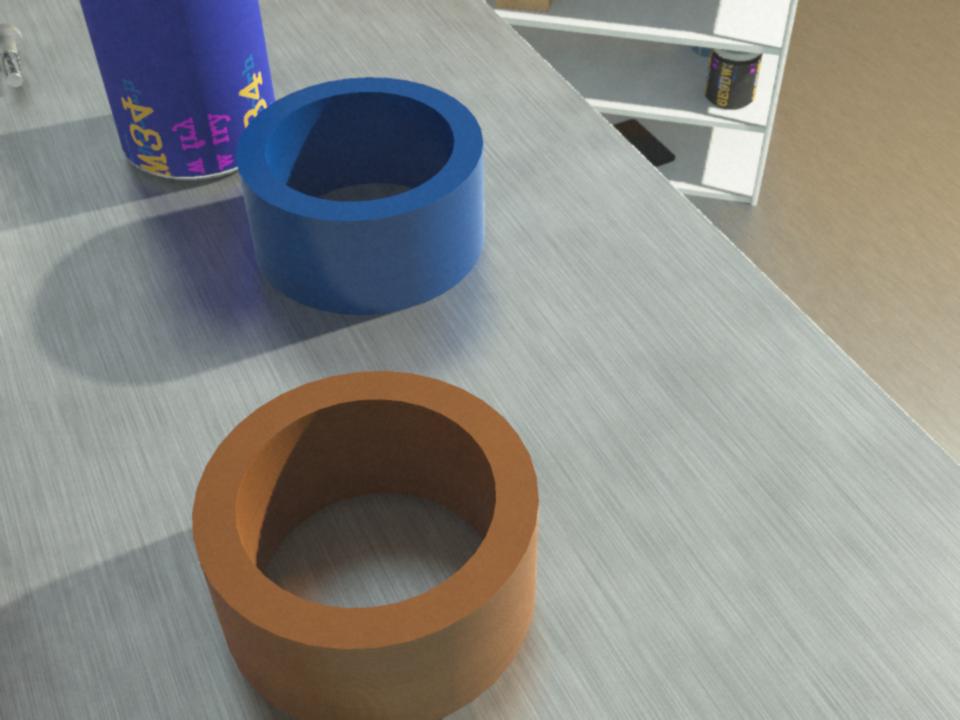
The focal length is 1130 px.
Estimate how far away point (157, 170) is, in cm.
51.3
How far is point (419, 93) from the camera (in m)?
0.480
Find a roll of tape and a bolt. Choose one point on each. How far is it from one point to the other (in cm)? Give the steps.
Roll of tape: at (364, 236), depth ≈ 42.6 cm
Bolt: at (10, 53), depth ≈ 57.8 cm
Offset across the image ≈ 22.6 cm
Depth offset = 57.8 − 42.6 = 15.2 cm
Straight-line distance = √(offset across the image² + depth offset²) = √(22.6² + 15.2²) = 27.2 cm
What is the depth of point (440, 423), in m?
0.356
